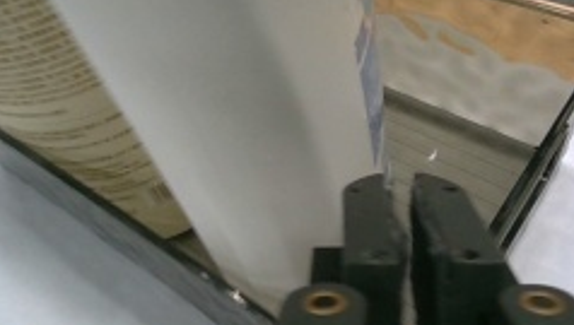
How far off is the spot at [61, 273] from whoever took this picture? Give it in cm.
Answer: 25.1 cm
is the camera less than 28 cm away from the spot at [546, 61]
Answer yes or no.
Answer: yes
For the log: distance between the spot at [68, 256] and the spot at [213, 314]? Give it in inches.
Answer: 3.6 in
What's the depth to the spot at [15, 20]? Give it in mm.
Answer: 154 mm
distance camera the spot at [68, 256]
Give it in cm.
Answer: 25.6 cm
